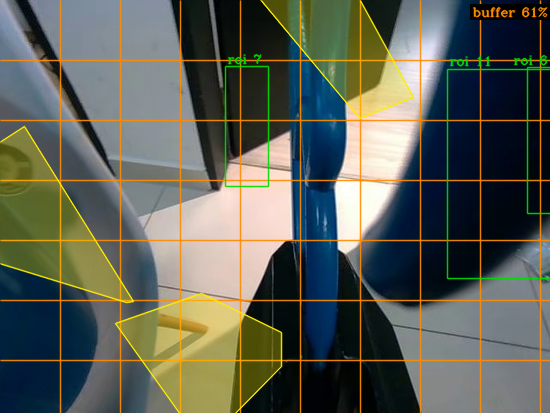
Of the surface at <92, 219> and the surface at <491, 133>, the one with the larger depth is the surface at <92, 219>.
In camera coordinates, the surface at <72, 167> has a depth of 0.369 metres.
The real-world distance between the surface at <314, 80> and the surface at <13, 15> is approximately 0.404 metres.
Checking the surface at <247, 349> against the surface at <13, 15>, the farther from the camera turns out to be the surface at <13, 15>.
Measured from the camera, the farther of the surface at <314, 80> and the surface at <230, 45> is the surface at <230, 45>.
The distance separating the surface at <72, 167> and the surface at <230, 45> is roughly 0.701 metres.
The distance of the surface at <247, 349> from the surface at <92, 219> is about 0.392 metres.
